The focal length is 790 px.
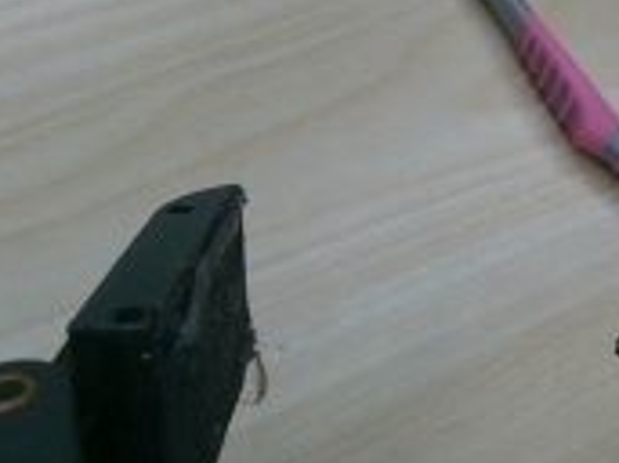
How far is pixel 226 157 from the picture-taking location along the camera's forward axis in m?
0.169

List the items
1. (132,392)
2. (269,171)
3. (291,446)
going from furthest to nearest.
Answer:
(269,171) → (291,446) → (132,392)

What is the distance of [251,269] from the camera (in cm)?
15.7

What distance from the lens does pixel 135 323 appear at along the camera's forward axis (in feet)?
0.239

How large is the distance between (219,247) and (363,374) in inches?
2.76

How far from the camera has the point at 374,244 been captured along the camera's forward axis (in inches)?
6.40

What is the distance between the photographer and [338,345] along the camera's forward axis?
0.505ft

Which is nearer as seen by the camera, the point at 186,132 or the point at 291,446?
the point at 291,446

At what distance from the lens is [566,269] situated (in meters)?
0.162

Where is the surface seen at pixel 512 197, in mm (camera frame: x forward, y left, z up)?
(168, -45, 8)

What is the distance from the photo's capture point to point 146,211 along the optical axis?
0.163 metres

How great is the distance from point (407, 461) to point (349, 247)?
0.142 ft

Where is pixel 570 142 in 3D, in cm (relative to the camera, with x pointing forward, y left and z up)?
(17.4, -6.0, 2.0)

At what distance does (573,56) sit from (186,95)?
93mm

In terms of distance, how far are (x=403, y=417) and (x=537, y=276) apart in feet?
0.135

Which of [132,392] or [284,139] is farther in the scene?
[284,139]

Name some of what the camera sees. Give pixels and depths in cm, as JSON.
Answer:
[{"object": "toothbrush", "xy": [512, 23], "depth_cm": 18.3}]

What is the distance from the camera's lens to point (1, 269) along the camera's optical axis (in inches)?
6.19
